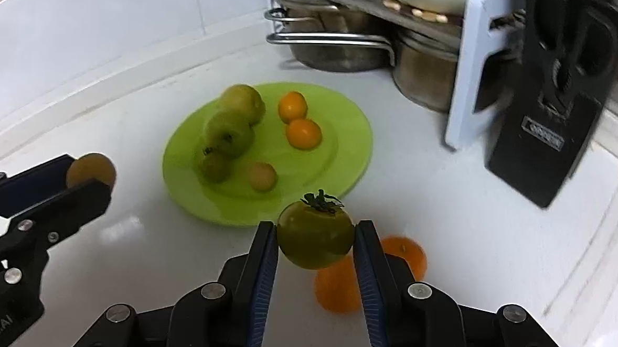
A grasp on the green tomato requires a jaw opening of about 27 mm.
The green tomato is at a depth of 110 mm.
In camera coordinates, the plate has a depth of 356 mm.
